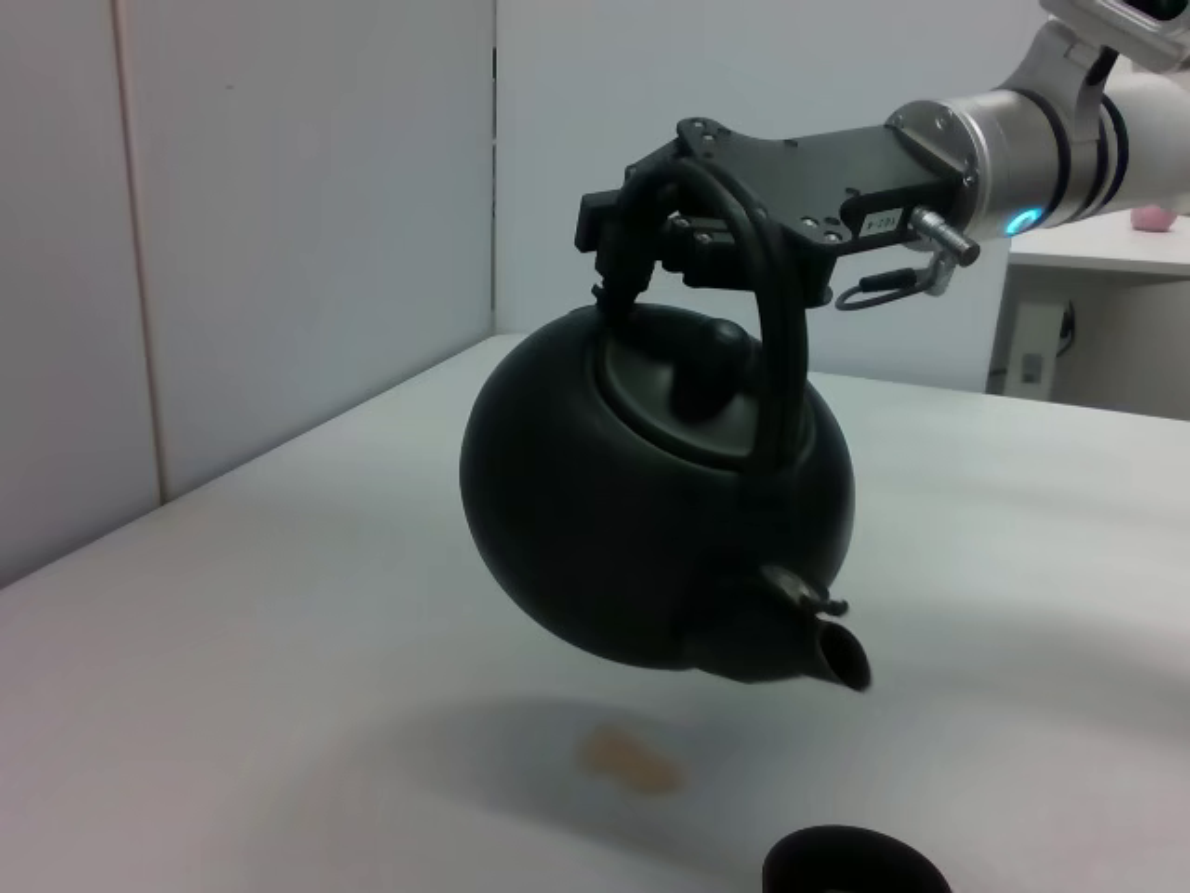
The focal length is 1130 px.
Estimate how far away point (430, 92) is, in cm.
81.0
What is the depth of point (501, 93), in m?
0.901
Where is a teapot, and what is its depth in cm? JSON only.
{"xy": [651, 523], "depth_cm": 32.0}
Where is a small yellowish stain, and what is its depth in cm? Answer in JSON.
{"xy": [623, 756], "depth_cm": 41.3}
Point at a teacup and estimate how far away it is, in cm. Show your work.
Position in the image: (856, 866)
Opposite edges: (765, 858), (926, 858)
Size in pixels = 926 - 765 = 161 px
True size ~ 4.8 cm
Distance = focal length * true size / size in pixels = 1130 * 4.8 / 161 = 33.7 cm
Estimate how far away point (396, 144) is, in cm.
78.1
